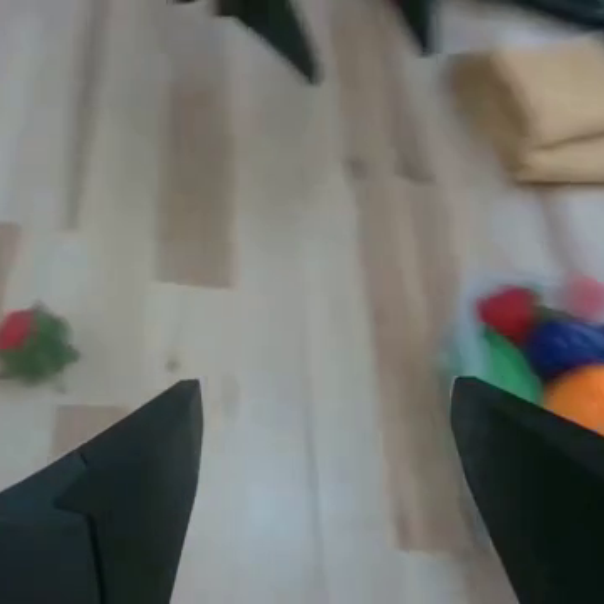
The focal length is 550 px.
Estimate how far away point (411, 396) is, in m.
0.334
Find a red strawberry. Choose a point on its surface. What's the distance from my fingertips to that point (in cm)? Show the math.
Where the fingertips would meet: at (329, 399), depth ≈ 10.9 cm
Red strawberry: at (504, 309), depth ≈ 31.8 cm
Ahead = object depth − fingertip depth = 31.8 − 10.9 = 20.9 cm
Right of the fingertips ≈ 12.2 cm
Down from the fingertips ≈ -1.7 cm
Straight-line distance = √(ahead² + right² + down²) = √(20.9² + 12.2² + (-1.7)²) = 24.3 cm
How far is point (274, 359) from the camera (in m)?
0.314
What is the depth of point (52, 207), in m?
0.312
